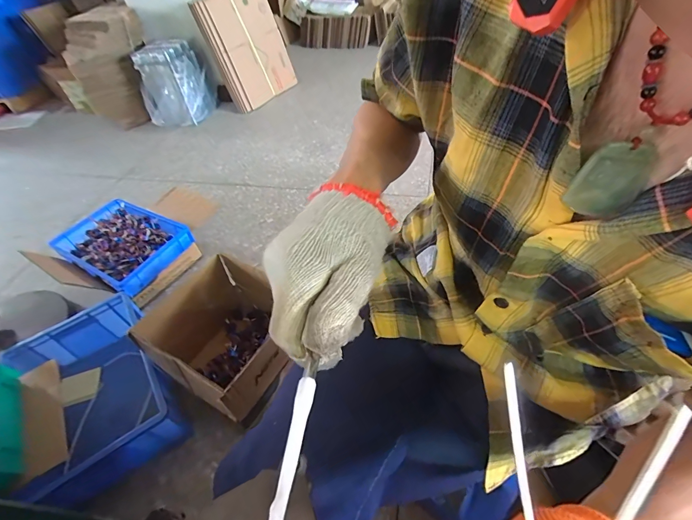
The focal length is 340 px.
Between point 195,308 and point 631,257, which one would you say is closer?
point 631,257

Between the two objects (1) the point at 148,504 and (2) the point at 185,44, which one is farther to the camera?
(2) the point at 185,44

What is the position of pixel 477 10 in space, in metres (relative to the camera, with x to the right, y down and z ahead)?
(0.082, -0.156, 0.212)

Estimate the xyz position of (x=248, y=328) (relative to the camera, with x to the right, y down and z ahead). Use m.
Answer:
(-0.306, 0.213, 1.062)

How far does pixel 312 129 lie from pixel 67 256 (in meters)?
1.340

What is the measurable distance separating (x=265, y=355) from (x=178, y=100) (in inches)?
72.55

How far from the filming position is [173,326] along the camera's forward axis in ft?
3.015

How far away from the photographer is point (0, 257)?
4.971 ft

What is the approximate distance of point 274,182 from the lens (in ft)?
5.415

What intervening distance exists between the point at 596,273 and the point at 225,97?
250.2 cm

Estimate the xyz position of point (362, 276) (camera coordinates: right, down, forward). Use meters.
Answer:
(0.011, 0.011, 0.227)

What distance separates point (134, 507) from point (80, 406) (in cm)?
39.7

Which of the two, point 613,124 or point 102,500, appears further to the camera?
point 102,500

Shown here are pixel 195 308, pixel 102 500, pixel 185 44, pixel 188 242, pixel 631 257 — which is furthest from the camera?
pixel 185 44

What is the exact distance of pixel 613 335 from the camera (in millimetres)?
257

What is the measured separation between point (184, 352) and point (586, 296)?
101.2 centimetres

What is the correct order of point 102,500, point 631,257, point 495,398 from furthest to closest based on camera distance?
point 102,500, point 495,398, point 631,257

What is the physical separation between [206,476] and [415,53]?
96.7 centimetres

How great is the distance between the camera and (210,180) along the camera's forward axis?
1.667 meters

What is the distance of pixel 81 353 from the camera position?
1.050 m

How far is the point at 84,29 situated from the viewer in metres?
1.663

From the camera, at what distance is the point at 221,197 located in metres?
1.587

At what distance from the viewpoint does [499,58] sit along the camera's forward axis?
0.211m
